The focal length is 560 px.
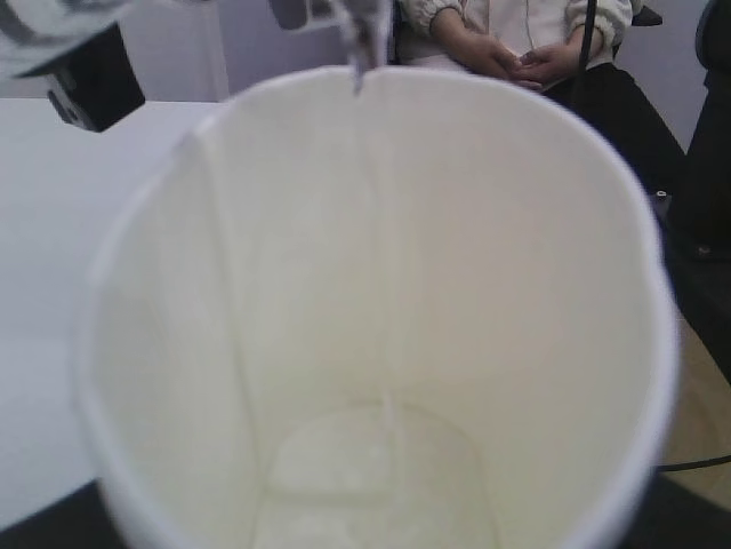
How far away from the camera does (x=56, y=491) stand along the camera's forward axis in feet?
0.876

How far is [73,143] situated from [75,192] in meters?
0.114

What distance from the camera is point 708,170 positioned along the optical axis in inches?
14.64

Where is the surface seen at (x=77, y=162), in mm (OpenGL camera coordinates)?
(-282, 91, -554)

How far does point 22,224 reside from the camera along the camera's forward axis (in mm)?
464

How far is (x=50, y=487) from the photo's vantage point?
268 millimetres

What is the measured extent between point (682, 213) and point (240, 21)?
1.030 metres

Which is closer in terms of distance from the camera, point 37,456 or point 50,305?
point 37,456

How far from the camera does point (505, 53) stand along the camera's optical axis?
121.1 centimetres

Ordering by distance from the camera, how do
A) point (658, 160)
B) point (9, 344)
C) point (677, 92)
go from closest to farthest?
1. point (9, 344)
2. point (658, 160)
3. point (677, 92)

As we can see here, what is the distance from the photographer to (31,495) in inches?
10.37

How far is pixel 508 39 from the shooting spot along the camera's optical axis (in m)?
1.286

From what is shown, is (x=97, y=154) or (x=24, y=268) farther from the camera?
(x=97, y=154)

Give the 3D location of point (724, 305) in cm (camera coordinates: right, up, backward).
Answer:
(22.3, -3.1, -35.2)

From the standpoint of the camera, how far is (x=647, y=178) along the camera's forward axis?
1153 millimetres

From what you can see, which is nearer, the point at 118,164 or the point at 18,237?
the point at 18,237

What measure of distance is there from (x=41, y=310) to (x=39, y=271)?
0.048m

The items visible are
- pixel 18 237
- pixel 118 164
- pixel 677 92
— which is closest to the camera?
pixel 18 237

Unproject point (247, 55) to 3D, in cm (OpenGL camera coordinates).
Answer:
(-25.6, 43.5, -122.7)

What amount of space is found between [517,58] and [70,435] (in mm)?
1158

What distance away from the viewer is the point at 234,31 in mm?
1176

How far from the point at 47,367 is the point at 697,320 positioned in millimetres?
399

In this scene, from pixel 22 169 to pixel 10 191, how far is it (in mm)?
44
